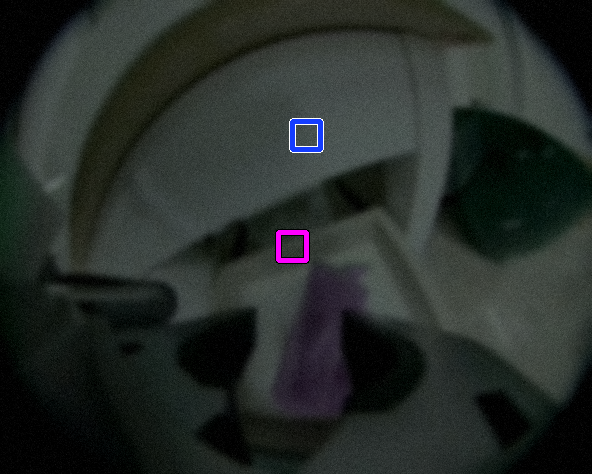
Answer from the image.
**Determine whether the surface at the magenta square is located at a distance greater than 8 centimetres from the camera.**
Yes.

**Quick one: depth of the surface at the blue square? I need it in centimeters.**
Approximately 7 centimetres.

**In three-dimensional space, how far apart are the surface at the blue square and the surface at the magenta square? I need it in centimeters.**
Approximately 13 centimetres.

